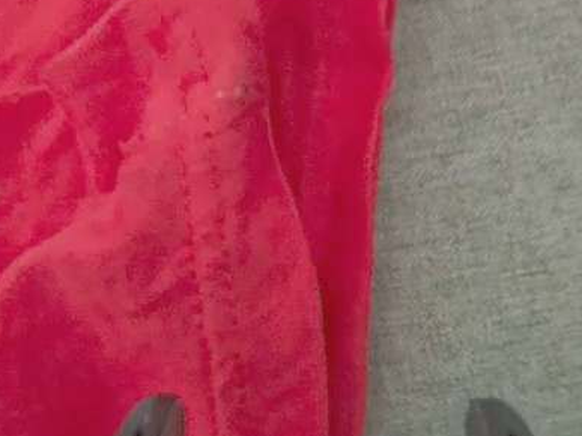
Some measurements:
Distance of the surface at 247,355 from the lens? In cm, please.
approximately 11.1 cm
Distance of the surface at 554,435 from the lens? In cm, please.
approximately 11.1 cm
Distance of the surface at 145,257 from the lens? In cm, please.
approximately 11.1 cm
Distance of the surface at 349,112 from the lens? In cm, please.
approximately 12.4 cm
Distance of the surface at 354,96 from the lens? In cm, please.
approximately 12.4 cm
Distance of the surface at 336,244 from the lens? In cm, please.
approximately 12.0 cm
